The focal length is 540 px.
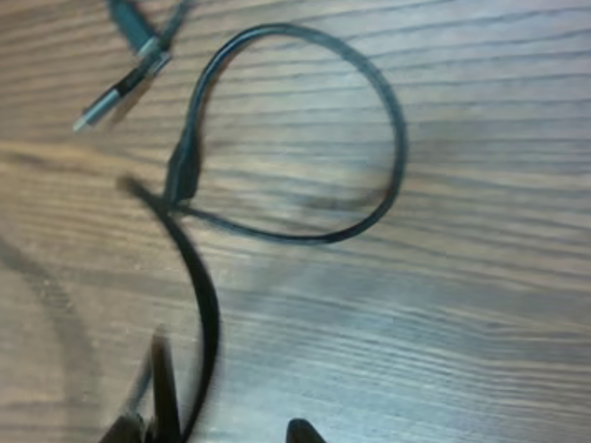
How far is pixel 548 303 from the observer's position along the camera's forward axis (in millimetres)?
263

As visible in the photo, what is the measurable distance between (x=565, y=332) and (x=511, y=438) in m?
0.061

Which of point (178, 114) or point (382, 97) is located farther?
point (178, 114)

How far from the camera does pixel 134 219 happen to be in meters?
0.297

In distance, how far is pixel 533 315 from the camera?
0.871ft

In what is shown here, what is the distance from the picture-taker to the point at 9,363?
0.336m

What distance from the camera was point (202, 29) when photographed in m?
0.269

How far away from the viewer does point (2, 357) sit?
337 mm

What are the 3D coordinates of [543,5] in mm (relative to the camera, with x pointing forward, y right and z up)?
(241, 101, 89)

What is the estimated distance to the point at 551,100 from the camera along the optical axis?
247mm

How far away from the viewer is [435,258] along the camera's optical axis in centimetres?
26.9

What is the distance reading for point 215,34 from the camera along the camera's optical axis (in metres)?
0.268

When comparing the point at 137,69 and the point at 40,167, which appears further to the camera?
the point at 40,167

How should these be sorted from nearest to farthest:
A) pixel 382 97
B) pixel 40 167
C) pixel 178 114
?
1. pixel 382 97
2. pixel 178 114
3. pixel 40 167

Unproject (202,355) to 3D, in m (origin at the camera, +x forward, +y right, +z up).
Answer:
(0.305, -0.054, -0.078)

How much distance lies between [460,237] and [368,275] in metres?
0.047

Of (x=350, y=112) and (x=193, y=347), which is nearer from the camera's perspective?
(x=350, y=112)

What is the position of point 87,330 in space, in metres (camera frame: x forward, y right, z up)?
(0.318, -0.129, -0.067)

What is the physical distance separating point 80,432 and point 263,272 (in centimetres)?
17.4

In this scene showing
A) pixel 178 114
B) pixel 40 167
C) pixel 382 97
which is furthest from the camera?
pixel 40 167

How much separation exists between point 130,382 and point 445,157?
0.723 ft

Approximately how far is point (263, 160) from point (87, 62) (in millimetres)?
111

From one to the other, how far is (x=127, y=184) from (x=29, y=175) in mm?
65
